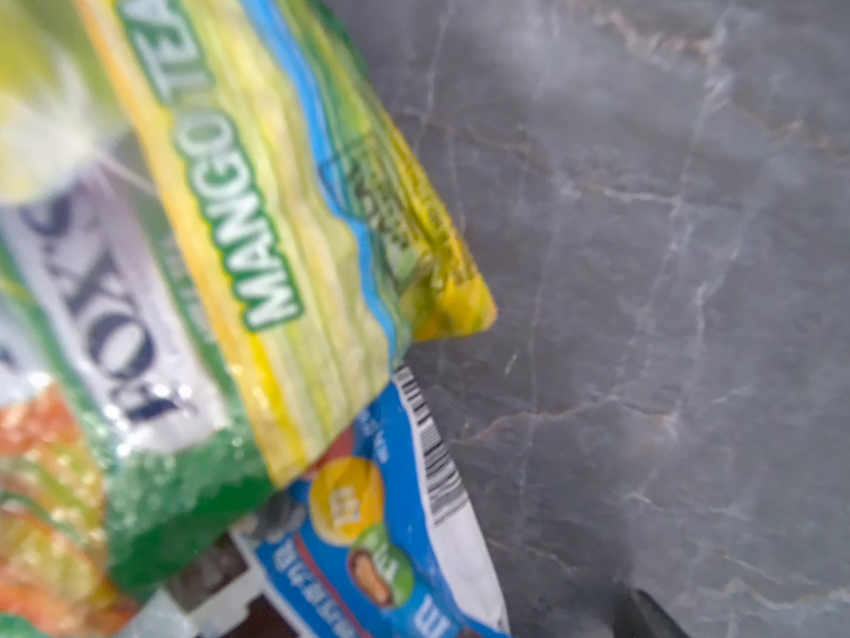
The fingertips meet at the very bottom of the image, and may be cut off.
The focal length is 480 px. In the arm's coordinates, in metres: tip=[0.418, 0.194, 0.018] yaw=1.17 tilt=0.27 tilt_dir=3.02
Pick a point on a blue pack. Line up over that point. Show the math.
Blue pack: at (345, 597)
Where the gripper would land: (436, 599)
Error right in the image ≈ -0.009 m
Error up in the image ≈ 0.028 m
Image right, in the arm's axes = (cos(yaw), sin(yaw)) = (cos(1.17), sin(1.17)) = (0.390, 0.921)
Image up, in the arm's axes = (-sin(yaw), cos(yaw)) = (-0.921, 0.390)
Move = error right * image right + error up * image up = -0.009 * (0.390, 0.921) + 0.028 * (-0.921, 0.390) = (-0.029, 0.003) m
Target = tip + move = (0.418, 0.194) + (-0.029, 0.003) = (0.389, 0.197) m
Length of the move = sqrt((-0.029)^2 + 0.003^2) = 0.029 m
Lined up already (within 0.02 m)? 0.029 >= 0.02, so no
